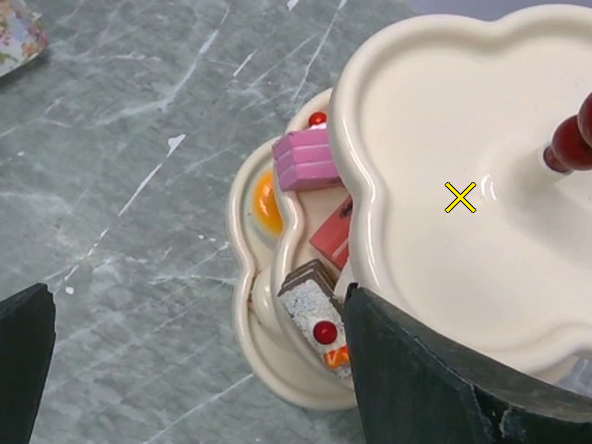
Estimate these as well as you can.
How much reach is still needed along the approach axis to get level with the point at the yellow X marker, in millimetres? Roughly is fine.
103 millimetres
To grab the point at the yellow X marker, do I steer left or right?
right
